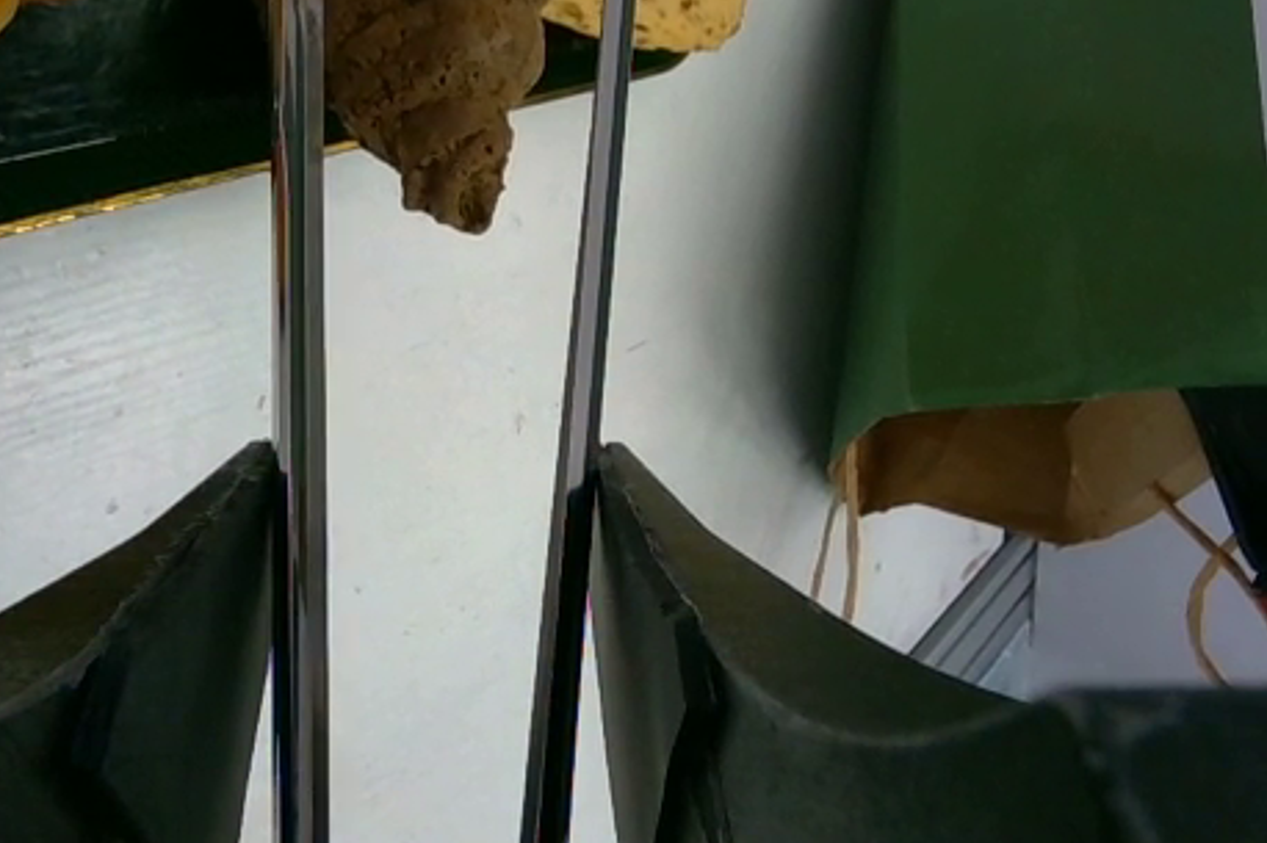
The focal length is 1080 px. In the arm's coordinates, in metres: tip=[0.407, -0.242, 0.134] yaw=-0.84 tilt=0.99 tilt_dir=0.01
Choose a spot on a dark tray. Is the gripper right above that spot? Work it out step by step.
Dark tray: pixel (120, 95)
Where the gripper would land: (64, 314)
Gap right in the image ≈ 0.013 m
Gap up in the image ≈ 0.047 m
Image right, in the arm's axes = (cos(yaw), sin(yaw)) = (cos(-0.84), sin(-0.84)) = (0.667, -0.745)
Image up, in the arm's axes = (-sin(yaw), cos(yaw)) = (0.745, 0.667)
Move = gap right × image right + gap up × image up = 0.013 × (0.667, -0.745) + 0.047 × (0.745, 0.667) = (0.044, 0.022) m
Target = tip + move = (0.407, -0.242) + (0.044, 0.022) = (0.451, -0.220) m
Length of the move = √(0.044² + 0.022²) = 0.049 m
Lined up (within 0.02 m)? 0.049 ≥ 0.02, so no
